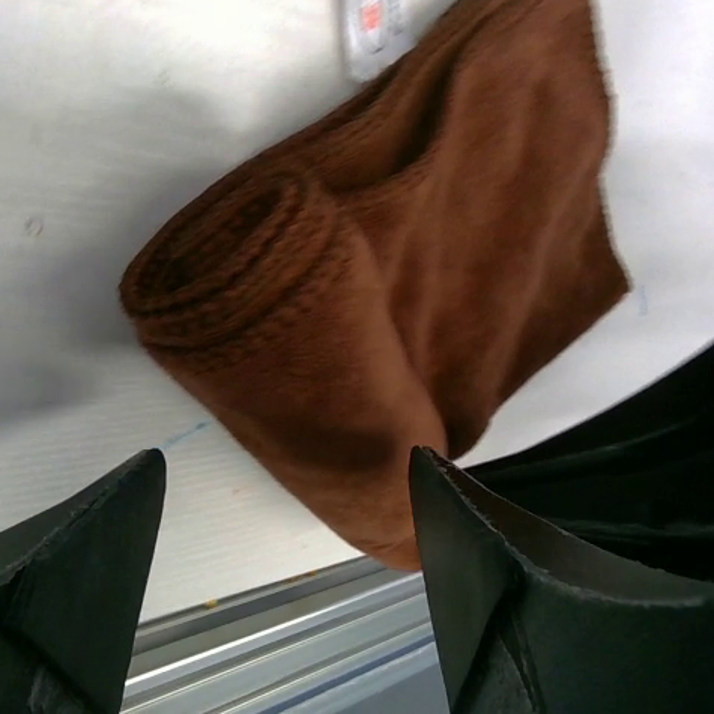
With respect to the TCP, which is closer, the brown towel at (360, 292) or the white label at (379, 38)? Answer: The brown towel.
